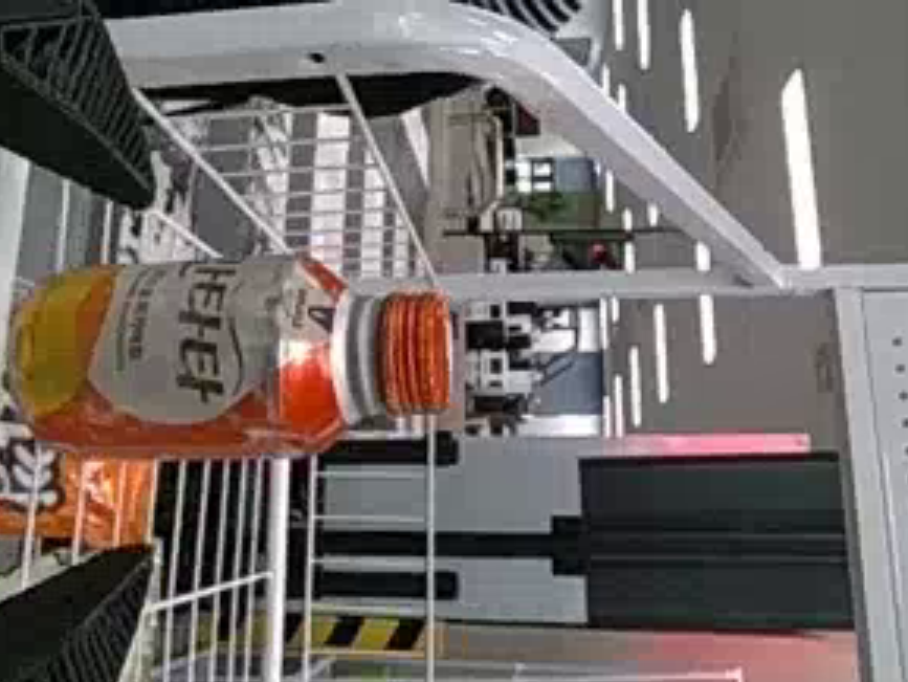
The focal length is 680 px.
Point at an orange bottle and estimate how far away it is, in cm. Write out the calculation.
Position in the image: (186, 359)
Opposite edges: (13, 371), (452, 346)
Apparent size = √((452 − 13)² + (371 − 346)²) = 440 px
Actual size ≈ 12.9 cm
Distance from the camera = focal length × actual size ÷ apparent size = 680 × 12.9 ÷ 440 = 19.9 cm
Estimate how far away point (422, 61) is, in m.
0.20
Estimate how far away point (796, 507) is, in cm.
124.9
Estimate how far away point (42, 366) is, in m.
0.20
